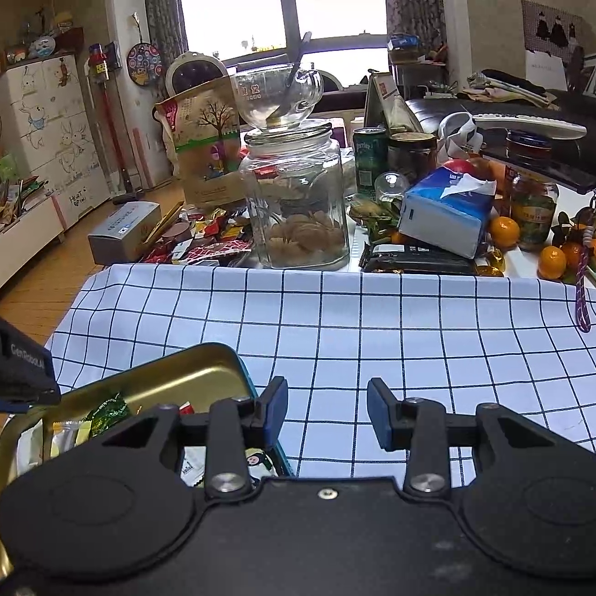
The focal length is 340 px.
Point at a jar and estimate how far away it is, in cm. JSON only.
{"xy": [292, 170], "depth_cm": 35.4}
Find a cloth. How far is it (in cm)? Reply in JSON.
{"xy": [460, 342], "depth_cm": 31.3}
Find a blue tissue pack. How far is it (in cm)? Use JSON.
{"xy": [447, 210], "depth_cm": 36.3}
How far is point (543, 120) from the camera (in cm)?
37.0
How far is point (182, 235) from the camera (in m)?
0.475
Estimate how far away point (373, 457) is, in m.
0.233
